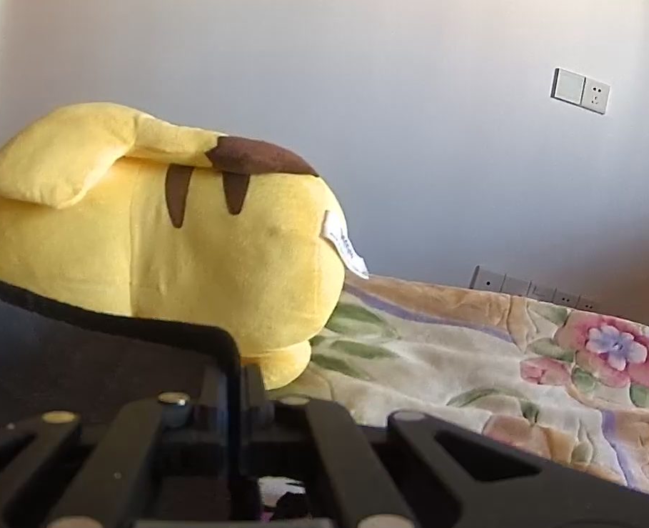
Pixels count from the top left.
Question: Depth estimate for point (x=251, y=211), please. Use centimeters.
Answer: about 45.8 centimeters

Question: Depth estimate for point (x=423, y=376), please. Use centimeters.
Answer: about 56.3 centimeters

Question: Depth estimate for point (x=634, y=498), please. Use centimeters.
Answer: about 6.0 centimeters

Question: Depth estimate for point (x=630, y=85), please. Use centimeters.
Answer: about 123.6 centimeters

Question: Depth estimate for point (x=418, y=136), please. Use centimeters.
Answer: about 138.6 centimeters

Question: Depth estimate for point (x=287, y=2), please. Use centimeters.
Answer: about 132.5 centimeters

